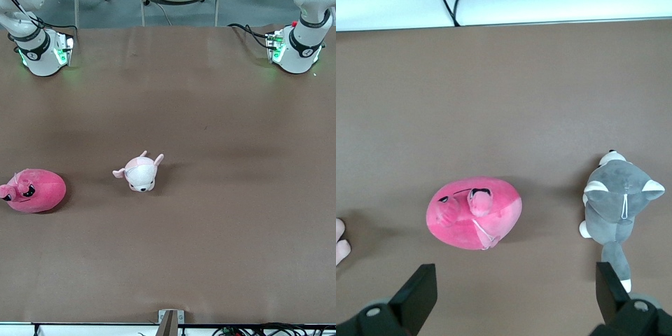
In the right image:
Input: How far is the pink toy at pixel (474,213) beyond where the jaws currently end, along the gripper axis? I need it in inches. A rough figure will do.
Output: The pink toy at pixel (474,213) is 11 inches ahead.
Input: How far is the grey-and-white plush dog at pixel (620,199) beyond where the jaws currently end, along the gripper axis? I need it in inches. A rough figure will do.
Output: The grey-and-white plush dog at pixel (620,199) is 12 inches ahead.
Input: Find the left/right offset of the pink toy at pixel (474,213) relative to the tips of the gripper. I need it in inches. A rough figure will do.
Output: 3 inches left.
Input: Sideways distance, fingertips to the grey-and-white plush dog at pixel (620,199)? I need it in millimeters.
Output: Just about 162 millimeters right.
